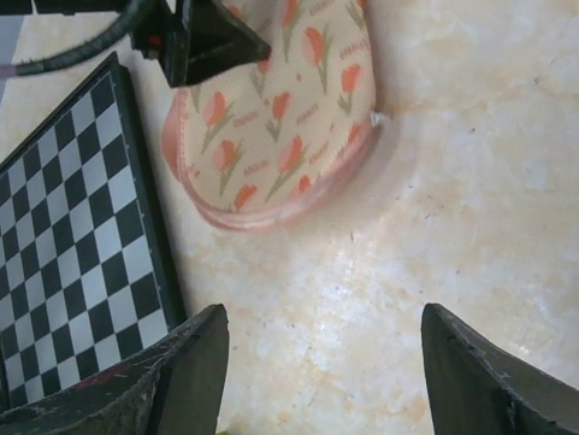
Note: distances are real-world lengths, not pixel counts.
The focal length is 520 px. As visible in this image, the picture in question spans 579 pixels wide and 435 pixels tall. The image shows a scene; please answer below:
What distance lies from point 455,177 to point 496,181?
1.06 inches

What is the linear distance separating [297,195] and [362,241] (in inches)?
2.27

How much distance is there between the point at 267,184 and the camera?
376 millimetres

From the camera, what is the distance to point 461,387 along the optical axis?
0.327ft

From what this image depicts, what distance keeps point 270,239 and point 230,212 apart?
48 mm

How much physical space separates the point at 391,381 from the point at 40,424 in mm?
304

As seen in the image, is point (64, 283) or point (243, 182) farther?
point (64, 283)

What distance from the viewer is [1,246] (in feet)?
2.140

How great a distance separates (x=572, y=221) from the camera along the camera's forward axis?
0.929 ft

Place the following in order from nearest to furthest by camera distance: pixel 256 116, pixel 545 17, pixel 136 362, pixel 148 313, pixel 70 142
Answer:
pixel 136 362 < pixel 545 17 < pixel 256 116 < pixel 148 313 < pixel 70 142

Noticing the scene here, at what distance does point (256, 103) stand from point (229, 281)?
149 millimetres

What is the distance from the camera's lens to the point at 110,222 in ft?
1.712

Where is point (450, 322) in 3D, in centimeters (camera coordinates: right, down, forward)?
(3.8, 2.5, 11.9)

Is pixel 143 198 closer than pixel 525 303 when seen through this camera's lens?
No

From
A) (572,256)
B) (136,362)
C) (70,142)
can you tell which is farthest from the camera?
(70,142)

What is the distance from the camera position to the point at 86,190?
1.809 feet

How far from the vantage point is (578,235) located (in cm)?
28.0

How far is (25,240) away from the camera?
0.616 m

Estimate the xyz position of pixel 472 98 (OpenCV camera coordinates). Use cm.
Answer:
(11.8, -7.7, 32.9)

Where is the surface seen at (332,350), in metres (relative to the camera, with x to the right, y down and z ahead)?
(0.032, 0.097, 0.375)

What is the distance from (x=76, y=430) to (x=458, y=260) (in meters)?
0.291

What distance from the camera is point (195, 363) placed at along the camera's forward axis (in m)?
0.111

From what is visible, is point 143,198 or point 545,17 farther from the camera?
point 143,198
